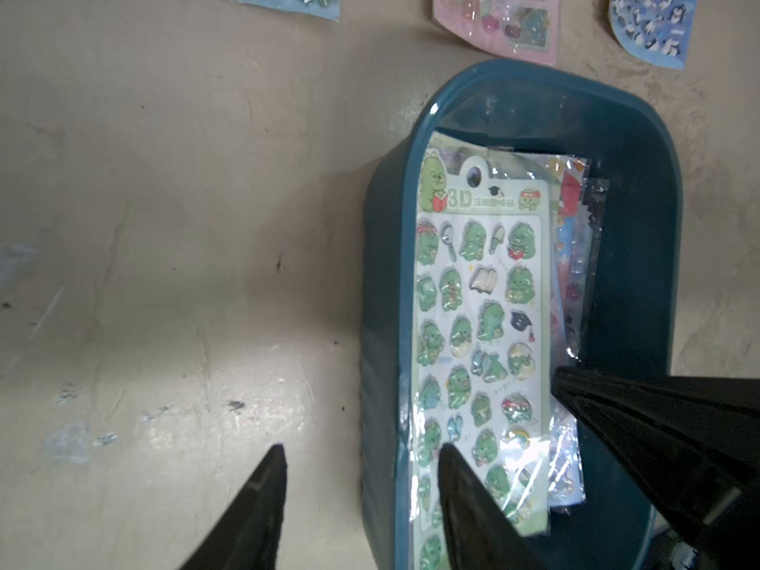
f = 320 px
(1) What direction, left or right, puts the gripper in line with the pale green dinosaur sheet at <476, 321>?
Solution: right
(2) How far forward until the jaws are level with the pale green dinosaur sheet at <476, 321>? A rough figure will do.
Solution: 3 in
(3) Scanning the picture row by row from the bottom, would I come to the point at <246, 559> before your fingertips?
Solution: yes
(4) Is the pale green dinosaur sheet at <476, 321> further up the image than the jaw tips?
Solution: yes
